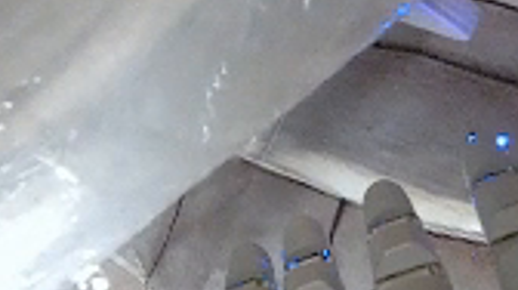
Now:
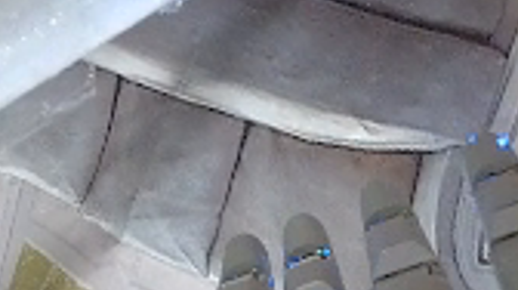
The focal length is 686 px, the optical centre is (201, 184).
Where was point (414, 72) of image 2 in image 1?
out of view
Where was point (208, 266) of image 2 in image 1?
out of view
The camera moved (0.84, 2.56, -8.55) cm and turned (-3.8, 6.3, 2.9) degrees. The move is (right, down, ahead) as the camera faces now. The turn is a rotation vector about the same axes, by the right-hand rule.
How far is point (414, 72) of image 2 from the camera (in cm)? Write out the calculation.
Match in image 1: out of view, so can't triangulate
Depth ≈ 59.5 cm
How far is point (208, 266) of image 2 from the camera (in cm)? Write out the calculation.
Match in image 1: out of view, so can't triangulate
Depth ≈ 67.5 cm
